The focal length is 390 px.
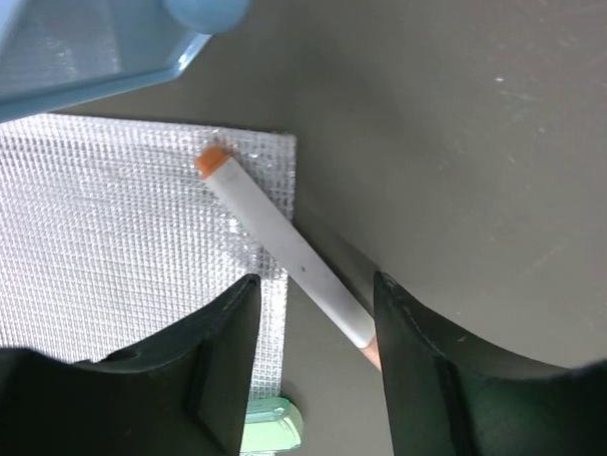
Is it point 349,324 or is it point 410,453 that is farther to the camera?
point 349,324

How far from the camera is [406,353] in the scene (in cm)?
9.0

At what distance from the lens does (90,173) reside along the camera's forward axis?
149mm

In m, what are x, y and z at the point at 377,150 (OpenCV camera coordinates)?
(0.025, -0.026, 0.130)

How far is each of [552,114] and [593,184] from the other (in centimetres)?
2.8

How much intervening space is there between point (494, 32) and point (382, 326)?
93mm

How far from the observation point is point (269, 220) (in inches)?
5.43

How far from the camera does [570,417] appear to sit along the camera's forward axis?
0.119 ft

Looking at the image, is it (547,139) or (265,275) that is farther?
(265,275)

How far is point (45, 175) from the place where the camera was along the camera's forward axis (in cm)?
15.3

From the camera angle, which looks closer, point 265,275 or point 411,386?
point 411,386

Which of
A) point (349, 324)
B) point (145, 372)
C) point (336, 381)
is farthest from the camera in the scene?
point (336, 381)

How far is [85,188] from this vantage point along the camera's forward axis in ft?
0.500

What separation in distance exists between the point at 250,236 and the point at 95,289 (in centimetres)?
7.8

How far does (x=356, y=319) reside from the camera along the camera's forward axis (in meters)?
0.151

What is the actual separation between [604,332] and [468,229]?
0.230ft

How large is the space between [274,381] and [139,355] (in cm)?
11.7

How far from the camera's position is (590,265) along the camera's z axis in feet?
0.445

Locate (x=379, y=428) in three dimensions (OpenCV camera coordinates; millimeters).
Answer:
(36, 96, 184)

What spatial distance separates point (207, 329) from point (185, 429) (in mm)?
26

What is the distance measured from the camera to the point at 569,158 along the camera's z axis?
122 mm

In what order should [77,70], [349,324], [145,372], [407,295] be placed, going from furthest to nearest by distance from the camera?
[349,324] → [407,295] → [77,70] → [145,372]

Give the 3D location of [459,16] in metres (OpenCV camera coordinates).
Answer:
(0.045, -0.061, 0.111)
